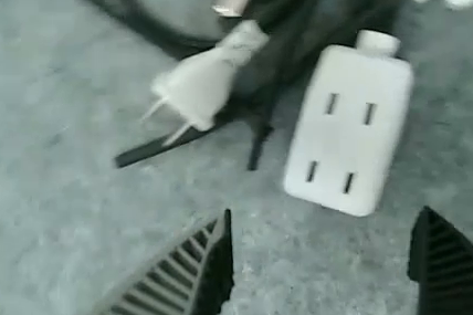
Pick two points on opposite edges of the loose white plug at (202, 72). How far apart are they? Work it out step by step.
Real span: about 2.0 cm
Edges: (191, 55), (224, 105)
Span in the image = sqrt((224 - 191)^2 + (105 - 55)^2) = 60 px
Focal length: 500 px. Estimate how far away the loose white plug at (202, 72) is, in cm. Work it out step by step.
Depth = focal length * real span / span in the image = 500 * 2.0 / 60 = 16.7 cm
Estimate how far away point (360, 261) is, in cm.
17.8
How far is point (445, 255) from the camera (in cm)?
10.5
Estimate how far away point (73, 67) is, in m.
0.215
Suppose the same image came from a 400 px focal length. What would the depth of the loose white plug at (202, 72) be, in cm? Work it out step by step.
Depth = focal length * real span / span in the image = 400 * 2.0 / 60 = 13.3 cm
